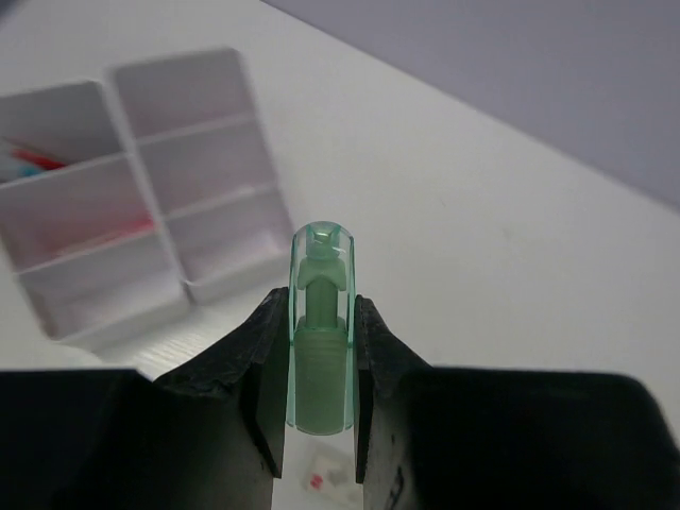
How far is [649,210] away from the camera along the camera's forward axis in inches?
20.80

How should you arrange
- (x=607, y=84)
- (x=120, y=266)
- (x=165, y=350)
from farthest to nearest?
(x=607, y=84), (x=165, y=350), (x=120, y=266)

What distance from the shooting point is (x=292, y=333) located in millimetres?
134

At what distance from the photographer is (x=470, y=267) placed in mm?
443

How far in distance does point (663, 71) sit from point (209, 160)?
16.94 inches

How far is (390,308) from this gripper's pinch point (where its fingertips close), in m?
0.268

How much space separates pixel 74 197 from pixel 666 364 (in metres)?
0.600

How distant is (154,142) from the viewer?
292 millimetres

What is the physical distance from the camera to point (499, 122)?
1.701 feet

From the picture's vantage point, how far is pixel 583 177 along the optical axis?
521 mm

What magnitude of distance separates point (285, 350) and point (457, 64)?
1.493ft

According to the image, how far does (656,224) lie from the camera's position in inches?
20.60

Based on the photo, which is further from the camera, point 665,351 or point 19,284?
point 665,351

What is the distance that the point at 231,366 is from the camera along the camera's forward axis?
0.083 metres

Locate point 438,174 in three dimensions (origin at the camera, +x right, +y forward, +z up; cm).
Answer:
(11.1, 47.2, 9.5)

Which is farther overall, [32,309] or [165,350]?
[165,350]

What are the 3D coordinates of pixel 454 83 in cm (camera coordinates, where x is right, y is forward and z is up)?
(13.6, 49.5, 20.9)

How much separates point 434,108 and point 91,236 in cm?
39.2

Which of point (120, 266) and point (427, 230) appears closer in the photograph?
point (120, 266)

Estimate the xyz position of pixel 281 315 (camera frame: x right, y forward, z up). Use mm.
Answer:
(-17, 119, -16)

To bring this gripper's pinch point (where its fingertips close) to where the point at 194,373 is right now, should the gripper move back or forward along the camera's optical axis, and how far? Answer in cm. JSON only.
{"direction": "back", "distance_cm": 7.2}

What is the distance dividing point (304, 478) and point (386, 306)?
0.552 feet

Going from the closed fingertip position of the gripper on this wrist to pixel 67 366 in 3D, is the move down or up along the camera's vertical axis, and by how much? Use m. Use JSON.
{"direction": "down", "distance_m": 0.070}

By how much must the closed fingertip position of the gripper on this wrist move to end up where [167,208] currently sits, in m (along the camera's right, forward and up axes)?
(-0.124, 0.165, 0.054)

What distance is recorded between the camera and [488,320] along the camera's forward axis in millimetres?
428

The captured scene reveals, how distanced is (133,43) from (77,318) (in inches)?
11.66

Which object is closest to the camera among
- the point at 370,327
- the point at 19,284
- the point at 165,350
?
the point at 370,327
